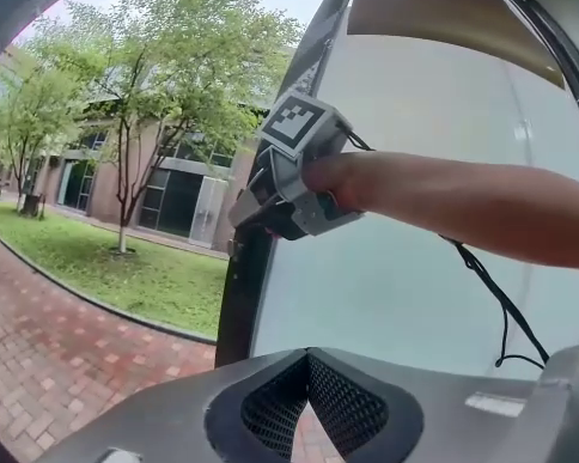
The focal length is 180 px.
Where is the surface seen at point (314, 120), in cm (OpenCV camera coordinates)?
(2.4, -11.5, 17.1)

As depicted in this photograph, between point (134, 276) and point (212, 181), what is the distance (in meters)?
5.12

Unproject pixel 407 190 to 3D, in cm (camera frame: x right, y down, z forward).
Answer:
(11.0, -4.1, 15.0)

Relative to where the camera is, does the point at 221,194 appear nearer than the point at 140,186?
No

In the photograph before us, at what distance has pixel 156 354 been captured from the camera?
1057 mm

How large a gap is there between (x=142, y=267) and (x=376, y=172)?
3.76m

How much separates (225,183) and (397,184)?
7194 millimetres

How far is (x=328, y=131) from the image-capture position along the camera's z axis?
18.1cm

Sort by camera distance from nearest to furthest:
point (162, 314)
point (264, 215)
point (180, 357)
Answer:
1. point (264, 215)
2. point (180, 357)
3. point (162, 314)

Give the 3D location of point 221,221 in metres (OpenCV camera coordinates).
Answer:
(-2.552, -0.386, 6.631)

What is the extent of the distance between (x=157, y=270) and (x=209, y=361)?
232.3 cm

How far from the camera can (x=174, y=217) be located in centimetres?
645.8

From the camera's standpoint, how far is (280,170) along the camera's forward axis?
0.19 metres

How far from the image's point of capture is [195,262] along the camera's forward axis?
13.173ft

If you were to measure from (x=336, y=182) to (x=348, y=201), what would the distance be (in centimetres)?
2.4

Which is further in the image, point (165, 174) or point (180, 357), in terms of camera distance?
point (165, 174)

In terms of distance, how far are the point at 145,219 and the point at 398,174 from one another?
8592 millimetres

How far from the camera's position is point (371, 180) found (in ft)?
0.55

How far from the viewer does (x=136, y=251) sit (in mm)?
3397

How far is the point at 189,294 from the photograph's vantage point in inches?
89.64

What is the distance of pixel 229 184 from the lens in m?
6.65

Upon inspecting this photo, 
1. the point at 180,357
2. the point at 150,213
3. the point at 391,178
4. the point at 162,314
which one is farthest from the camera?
the point at 150,213

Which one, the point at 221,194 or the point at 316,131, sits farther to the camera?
the point at 221,194
